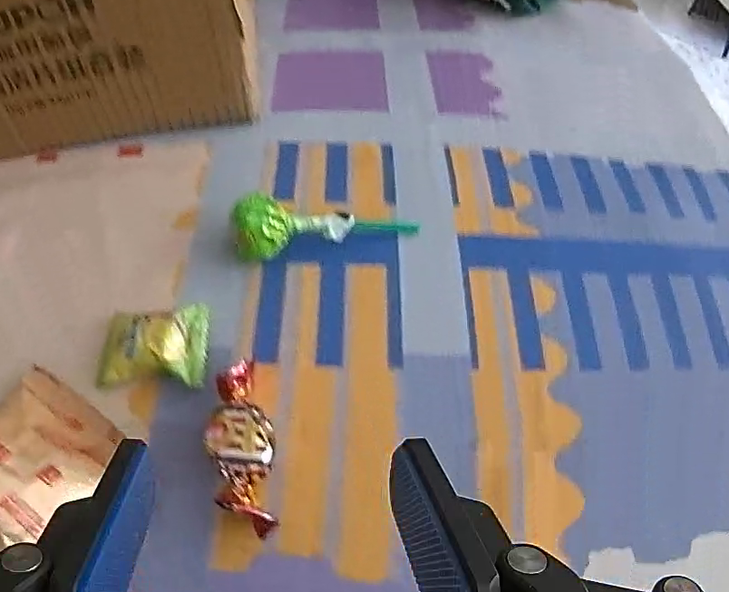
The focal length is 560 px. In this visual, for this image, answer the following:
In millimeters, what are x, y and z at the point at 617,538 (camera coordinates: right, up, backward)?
(89, -80, -164)

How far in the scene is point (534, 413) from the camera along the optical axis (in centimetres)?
18.9

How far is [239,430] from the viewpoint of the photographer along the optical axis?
165mm

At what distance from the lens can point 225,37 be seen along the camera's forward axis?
219 mm

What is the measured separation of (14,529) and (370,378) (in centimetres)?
12.7

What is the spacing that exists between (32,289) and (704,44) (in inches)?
95.29

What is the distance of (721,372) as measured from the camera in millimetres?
199

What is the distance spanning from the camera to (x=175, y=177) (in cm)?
24.7

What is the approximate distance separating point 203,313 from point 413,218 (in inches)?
3.81

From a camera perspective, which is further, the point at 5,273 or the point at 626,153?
the point at 626,153

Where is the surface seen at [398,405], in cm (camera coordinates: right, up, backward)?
(1.2, -3.7, -18.9)

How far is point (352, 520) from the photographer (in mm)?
167

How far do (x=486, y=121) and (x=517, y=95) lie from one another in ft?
0.110

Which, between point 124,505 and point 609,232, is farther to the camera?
point 609,232

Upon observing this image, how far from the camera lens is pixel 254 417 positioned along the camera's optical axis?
0.169 metres

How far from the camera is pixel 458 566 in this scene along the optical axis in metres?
0.077

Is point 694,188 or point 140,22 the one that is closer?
point 140,22

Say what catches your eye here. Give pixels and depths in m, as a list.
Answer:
- lime packet (157, 348): 0.182 m
- twisted foil candy (238, 443): 0.162 m
- gold biscuit packet (30, 457): 0.142 m
- patterned tablecloth (610, 402): 0.192 m
- open cardboard box (48, 13): 0.187 m
